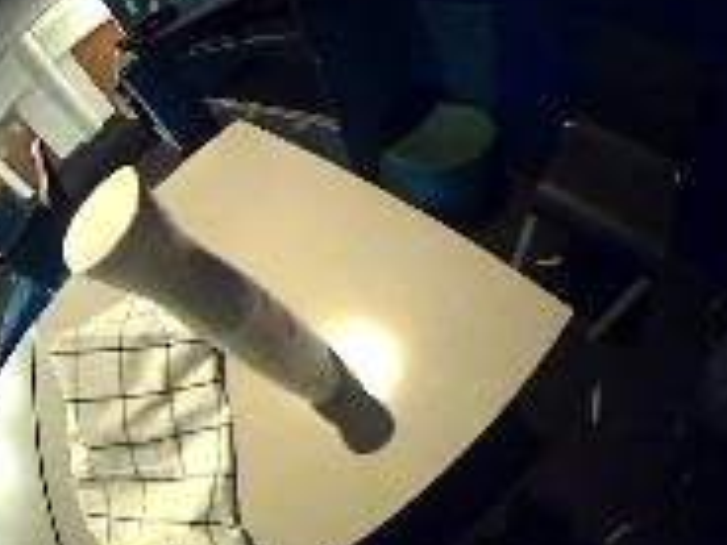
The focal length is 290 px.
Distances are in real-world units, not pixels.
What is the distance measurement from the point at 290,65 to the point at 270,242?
1.729m

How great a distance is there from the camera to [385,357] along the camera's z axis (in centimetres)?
30.6

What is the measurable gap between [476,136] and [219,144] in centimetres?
94.2

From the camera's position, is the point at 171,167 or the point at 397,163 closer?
the point at 397,163

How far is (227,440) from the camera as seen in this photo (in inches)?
11.12

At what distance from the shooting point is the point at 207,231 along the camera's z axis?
0.491m

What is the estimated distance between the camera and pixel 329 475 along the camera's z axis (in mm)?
254

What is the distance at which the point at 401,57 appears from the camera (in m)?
1.161

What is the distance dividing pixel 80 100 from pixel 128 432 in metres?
6.294

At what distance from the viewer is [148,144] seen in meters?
3.187

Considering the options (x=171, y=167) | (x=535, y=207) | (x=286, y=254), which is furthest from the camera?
(x=171, y=167)

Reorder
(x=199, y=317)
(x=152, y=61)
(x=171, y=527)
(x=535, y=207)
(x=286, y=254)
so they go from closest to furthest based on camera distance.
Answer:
(x=199, y=317) < (x=171, y=527) < (x=286, y=254) < (x=535, y=207) < (x=152, y=61)

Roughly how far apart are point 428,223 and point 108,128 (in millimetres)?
6717

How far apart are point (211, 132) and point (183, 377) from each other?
9.404 ft

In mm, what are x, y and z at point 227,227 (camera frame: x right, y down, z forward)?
(-234, -80, 479)

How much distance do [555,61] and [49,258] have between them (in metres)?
2.636

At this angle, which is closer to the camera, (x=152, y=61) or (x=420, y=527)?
(x=420, y=527)

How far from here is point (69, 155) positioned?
3.387 metres

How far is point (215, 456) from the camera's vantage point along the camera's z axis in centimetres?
26.8

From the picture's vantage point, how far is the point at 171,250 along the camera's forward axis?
11.9 cm

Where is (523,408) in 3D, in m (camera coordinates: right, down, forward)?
(0.560, 0.460, 0.915)

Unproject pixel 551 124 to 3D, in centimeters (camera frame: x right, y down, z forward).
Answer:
(79.2, -60.0, 105.2)

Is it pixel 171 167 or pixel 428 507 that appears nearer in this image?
pixel 428 507
